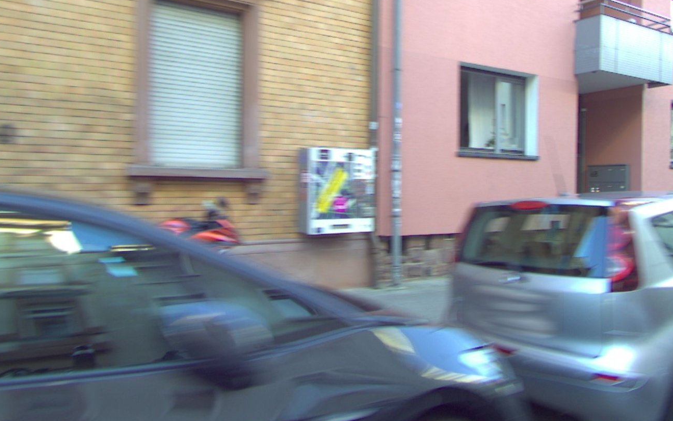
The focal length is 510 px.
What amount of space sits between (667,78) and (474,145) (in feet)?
17.6

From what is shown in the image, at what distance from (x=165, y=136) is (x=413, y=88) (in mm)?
3580

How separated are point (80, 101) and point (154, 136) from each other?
2.77ft

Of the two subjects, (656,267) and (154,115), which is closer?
(656,267)

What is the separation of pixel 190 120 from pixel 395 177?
2826mm

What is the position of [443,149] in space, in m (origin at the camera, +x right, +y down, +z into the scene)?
(1.60, -0.88, 7.71)

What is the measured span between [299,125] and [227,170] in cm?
118

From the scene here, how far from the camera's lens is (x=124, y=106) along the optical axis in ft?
17.3

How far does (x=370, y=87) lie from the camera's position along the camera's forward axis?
6979 millimetres

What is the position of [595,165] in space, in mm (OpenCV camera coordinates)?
(5494, -940, 11122)

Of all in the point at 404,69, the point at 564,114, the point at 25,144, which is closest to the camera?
the point at 25,144

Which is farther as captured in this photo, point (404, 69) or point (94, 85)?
point (404, 69)

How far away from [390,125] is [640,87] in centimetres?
646

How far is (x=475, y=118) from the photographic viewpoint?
9027 millimetres

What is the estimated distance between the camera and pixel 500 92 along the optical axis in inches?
371

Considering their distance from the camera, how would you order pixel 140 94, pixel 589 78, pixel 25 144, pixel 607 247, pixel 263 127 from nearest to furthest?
pixel 607 247 → pixel 25 144 → pixel 140 94 → pixel 263 127 → pixel 589 78

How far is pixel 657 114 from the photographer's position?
35.6ft

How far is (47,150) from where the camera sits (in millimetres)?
4934

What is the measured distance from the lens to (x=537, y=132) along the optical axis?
887 centimetres

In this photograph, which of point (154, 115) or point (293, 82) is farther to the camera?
point (293, 82)

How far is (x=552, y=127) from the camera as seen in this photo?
9048 mm

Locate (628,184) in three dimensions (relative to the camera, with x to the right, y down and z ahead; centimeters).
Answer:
(595, -52, 1072)

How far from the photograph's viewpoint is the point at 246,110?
6.02 metres
